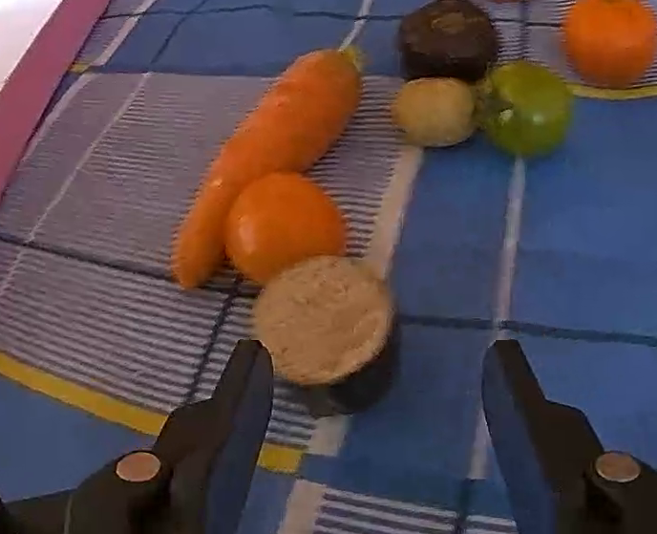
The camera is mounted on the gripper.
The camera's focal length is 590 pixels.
Q: Guess how far the point at 164,355 is from the lens.
a: 16.5 centimeters
b: 39.4 centimeters
c: 25.5 centimeters
d: 60.9 centimeters
A: a
Q: Report the depth value at the carrot located at 274,157.
a: 18.3 centimeters
b: 31.4 centimeters
A: a
Q: What's the length of the vector from the carrot located at 274,157 to the small yellowish fruit located at 434,111?
a: 17.1 centimeters
b: 5.4 centimeters
c: 9.6 centimeters
d: 30.4 centimeters
A: b
Q: Is the gap between the camera and the green tomato located at 527,109 smaller than 10 centimeters?
a: Yes
b: No
A: b
Q: I'm trying to figure out if the small yellowish fruit located at 434,111 or the point at 326,218 is closer to the camera. Which?
a: the point at 326,218
b: the small yellowish fruit located at 434,111
A: a
